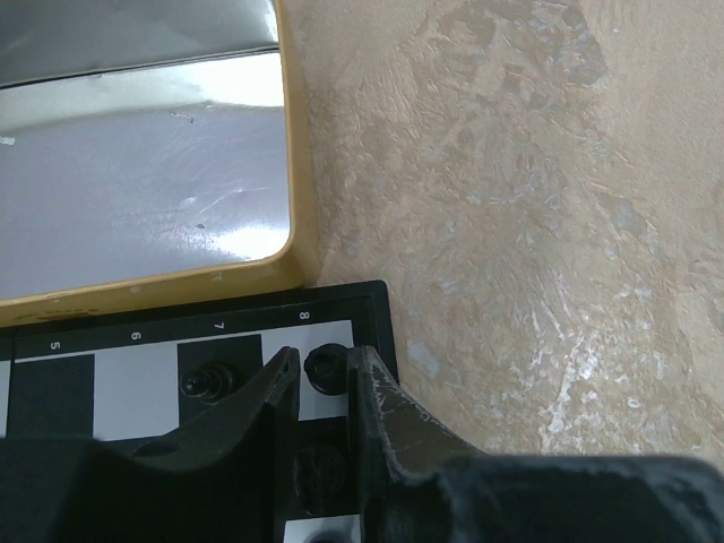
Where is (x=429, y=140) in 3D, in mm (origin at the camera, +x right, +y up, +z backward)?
(28, 55, -207)

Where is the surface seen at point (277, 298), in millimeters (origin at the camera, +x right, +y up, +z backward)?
(-31, -10, -177)

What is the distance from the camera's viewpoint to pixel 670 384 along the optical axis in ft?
0.579

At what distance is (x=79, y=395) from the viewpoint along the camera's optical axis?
17.3 cm

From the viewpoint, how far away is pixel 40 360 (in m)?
0.177

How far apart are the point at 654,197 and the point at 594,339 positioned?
64 millimetres

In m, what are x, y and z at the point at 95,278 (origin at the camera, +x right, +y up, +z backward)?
(-0.110, -0.003, -0.199)

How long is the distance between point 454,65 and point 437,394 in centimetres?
14.1

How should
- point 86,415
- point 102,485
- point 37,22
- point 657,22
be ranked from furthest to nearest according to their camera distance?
point 657,22 > point 37,22 > point 86,415 > point 102,485

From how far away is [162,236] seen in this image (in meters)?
0.202

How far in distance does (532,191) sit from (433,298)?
6.0 centimetres

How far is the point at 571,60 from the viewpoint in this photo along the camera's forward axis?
0.693ft

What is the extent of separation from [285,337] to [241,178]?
0.075 m

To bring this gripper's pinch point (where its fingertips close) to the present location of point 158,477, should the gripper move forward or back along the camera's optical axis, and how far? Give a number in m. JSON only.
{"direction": "back", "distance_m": 0.107}

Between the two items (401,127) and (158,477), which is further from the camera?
(401,127)

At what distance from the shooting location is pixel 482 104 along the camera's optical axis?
0.209m

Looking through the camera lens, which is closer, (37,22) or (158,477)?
(158,477)

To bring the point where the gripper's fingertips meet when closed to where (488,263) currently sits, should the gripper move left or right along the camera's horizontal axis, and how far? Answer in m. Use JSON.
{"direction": "right", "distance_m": 0.059}

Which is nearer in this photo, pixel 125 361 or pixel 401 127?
pixel 125 361

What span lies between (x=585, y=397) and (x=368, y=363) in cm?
9.5

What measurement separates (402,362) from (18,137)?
0.654 feet

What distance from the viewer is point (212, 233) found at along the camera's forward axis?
7.88 inches

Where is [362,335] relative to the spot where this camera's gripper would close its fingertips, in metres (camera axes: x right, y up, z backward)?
(0.010, 0.004, -0.024)

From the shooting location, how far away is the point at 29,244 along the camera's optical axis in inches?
8.05

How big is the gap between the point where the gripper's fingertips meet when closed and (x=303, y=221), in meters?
0.047

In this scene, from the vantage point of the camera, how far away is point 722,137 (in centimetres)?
19.8

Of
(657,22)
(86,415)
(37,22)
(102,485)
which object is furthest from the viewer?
(657,22)
